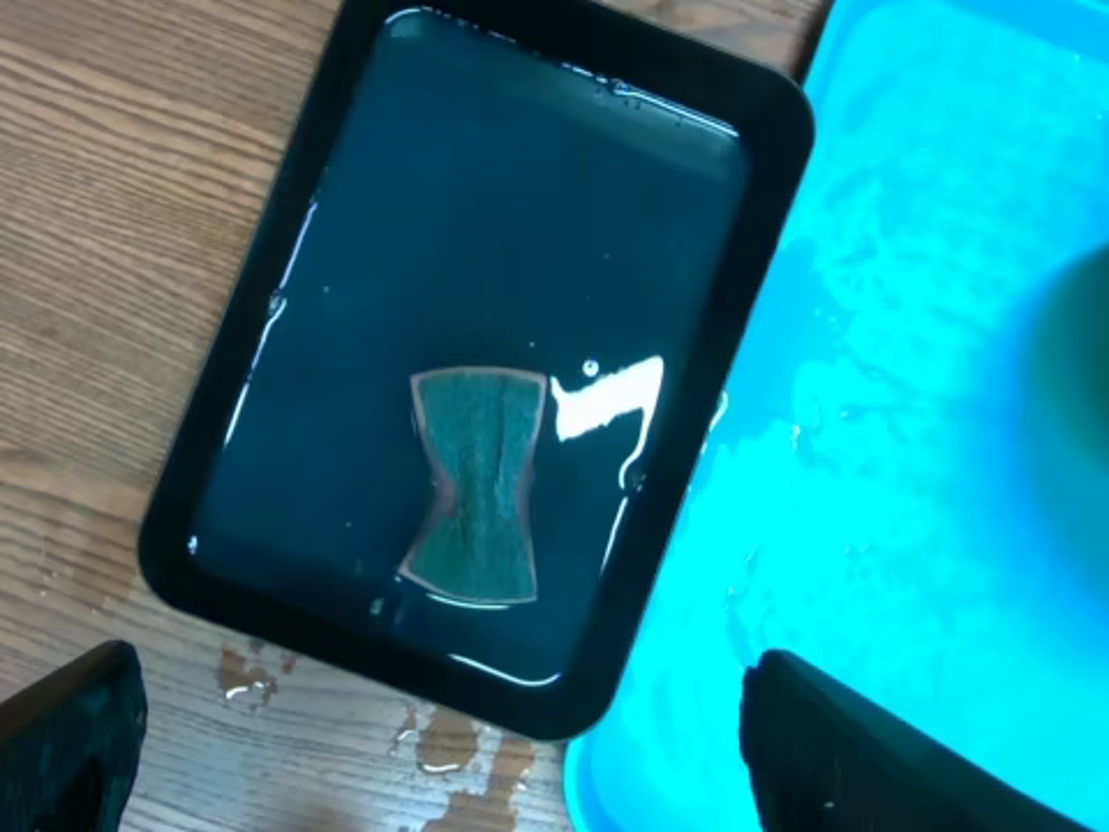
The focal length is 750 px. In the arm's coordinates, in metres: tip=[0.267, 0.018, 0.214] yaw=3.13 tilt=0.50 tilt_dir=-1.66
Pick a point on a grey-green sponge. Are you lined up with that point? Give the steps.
Grey-green sponge: at (479, 484)
Going straight down, the gripper lands at: (422, 521)
Error right in the image ~ 0.022 m
Error up in the image ~ 0.016 m
Image right, in the arm's axes = (cos(yaw), sin(yaw)) = (cos(3.13), sin(3.13)) = (-1.000, 0.012)
Image up, in the arm's axes = (-sin(yaw), cos(yaw)) = (-0.012, -1.000)
Move = error right * image right + error up * image up = 0.022 * (-1.000, 0.012) + 0.016 * (-0.012, -1.000) = (-0.022, -0.016) m
Goal = tip + move = (0.267, 0.018) + (-0.022, -0.016) = (0.245, 0.002) m
Distance to move = sqrt((-0.022)**2 + (-0.016)**2) = 0.027 m
Lined up (within 0.02 m)? 0.027 >= 0.02, so no
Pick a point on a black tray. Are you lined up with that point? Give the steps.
Black tray: at (236, 440)
Going straight down, the gripper lands at: (422, 521)
Error right in the image ~ -0.077 m
Error up in the image ~ 0.032 m
Image right, in the arm's axes = (cos(yaw), sin(yaw)) = (cos(3.13), sin(3.13)) = (-1.000, 0.012)
Image up, in the arm's axes = (-sin(yaw), cos(yaw)) = (-0.012, -1.000)
Move = error right * image right + error up * image up = -0.077 * (-1.000, 0.012) + 0.032 * (-0.012, -1.000) = (0.077, -0.033) m
Goal = tip + move = (0.267, 0.018) + (0.077, -0.033) = (0.344, -0.015) m
Distance to move = sqrt(0.077**2 + (-0.033)**2) = 0.084 m
Lined up (within 0.02 m)? 0.084 >= 0.02, so no
